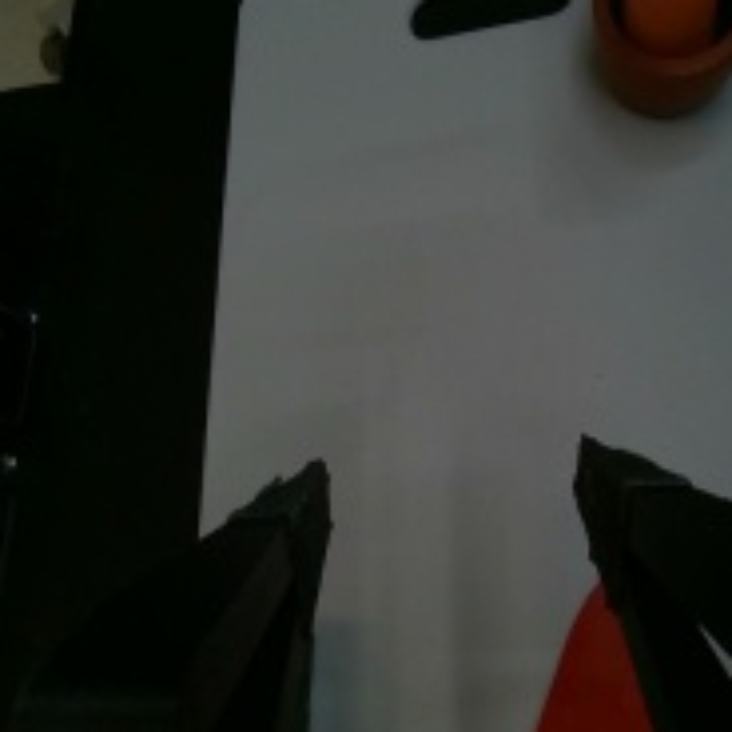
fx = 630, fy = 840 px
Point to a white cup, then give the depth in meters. This image doesn't seem to have a white cup in it.
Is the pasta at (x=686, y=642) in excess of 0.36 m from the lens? No pasta in view, so I can't say.
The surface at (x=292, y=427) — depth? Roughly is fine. 0.30 m from the camera.
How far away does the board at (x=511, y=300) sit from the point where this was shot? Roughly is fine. Roughly 0.28 m from the viewpoint.
